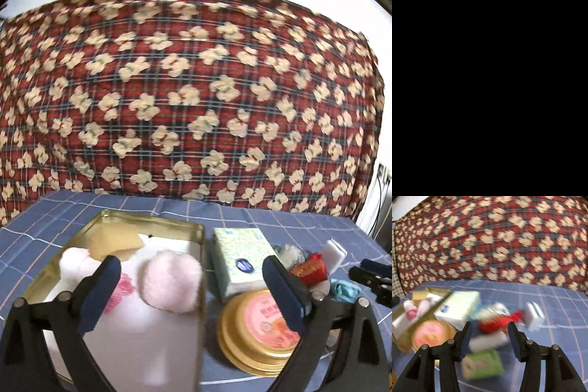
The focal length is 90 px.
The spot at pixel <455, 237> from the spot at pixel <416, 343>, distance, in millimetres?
494 millimeters

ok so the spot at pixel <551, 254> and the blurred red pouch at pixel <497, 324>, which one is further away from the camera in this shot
the spot at pixel <551, 254>

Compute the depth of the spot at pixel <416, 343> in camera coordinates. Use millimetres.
126 millimeters

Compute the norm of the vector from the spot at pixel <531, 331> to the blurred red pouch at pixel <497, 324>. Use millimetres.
99 millimeters

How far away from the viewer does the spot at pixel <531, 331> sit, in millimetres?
209 millimeters

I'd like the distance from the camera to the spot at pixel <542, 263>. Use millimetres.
398 millimeters

